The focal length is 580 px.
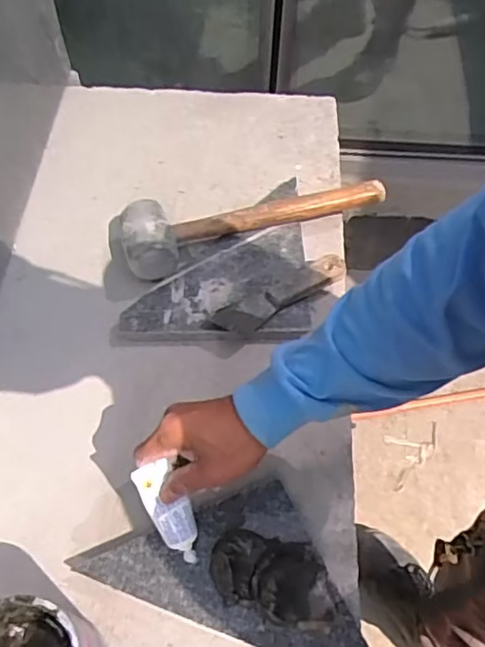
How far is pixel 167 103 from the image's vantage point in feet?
3.00

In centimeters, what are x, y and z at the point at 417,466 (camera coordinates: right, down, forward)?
(40.8, 33.4, 136.0)

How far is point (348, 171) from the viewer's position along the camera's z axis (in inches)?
53.06

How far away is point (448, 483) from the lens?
4.416 feet

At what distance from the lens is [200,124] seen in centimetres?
89.9

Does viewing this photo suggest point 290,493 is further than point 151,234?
No

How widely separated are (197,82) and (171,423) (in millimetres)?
1053

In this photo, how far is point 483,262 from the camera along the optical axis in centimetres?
36.2

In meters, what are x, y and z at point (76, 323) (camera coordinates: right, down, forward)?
(-0.200, 0.000, 0.699)

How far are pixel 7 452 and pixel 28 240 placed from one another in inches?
11.21

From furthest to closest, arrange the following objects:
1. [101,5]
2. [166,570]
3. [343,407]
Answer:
[101,5], [166,570], [343,407]

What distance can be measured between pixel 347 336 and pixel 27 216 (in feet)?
1.72

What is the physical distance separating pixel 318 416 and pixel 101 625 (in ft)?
0.91

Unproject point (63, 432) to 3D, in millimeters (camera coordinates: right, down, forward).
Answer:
(-192, 116, 619)

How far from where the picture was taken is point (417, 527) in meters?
1.28

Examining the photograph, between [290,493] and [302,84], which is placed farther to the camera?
[302,84]

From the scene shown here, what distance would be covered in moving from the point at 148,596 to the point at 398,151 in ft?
3.56

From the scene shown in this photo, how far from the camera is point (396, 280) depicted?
410 millimetres

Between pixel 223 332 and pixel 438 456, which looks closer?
pixel 223 332

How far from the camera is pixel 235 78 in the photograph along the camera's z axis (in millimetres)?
1335

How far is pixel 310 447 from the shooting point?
618 millimetres

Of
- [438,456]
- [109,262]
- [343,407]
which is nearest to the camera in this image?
[343,407]

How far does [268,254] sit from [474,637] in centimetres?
61.9
